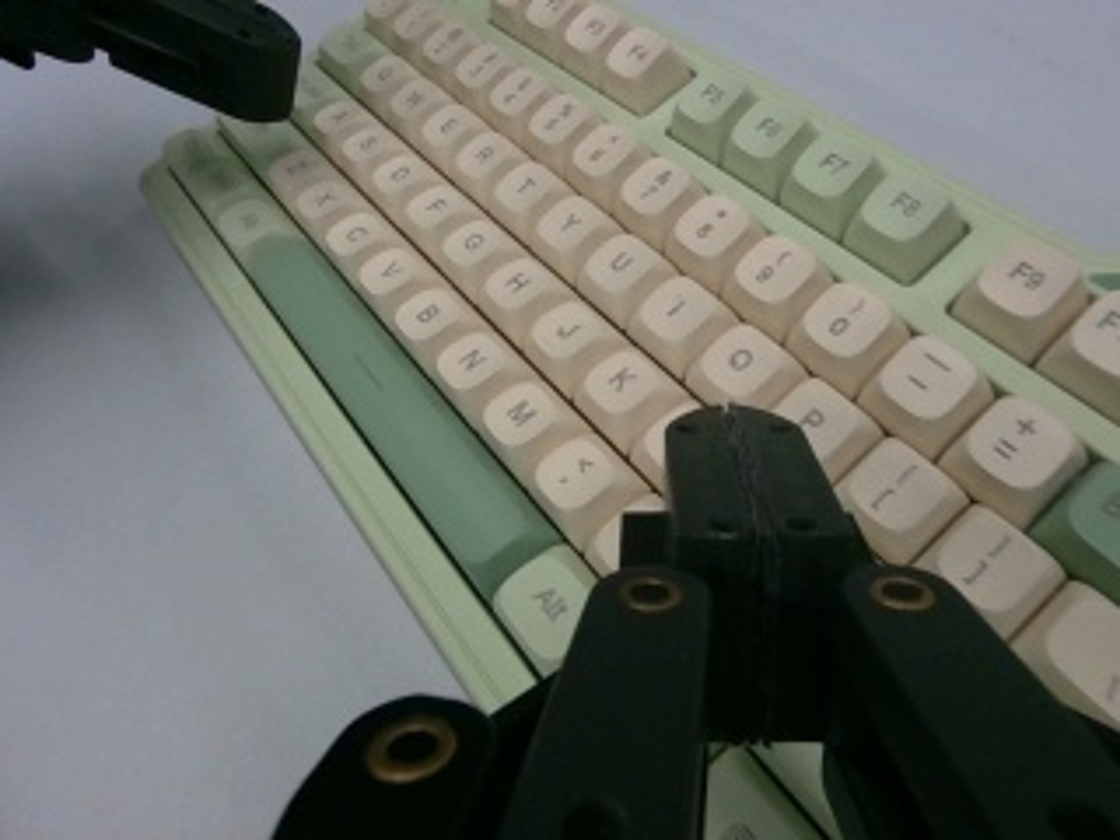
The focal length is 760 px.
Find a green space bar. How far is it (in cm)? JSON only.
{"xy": [488, 523], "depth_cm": 14.2}
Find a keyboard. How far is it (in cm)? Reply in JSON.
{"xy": [554, 239], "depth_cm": 17.4}
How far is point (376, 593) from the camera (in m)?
0.169
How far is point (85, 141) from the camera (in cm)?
29.1
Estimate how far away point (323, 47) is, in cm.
23.7
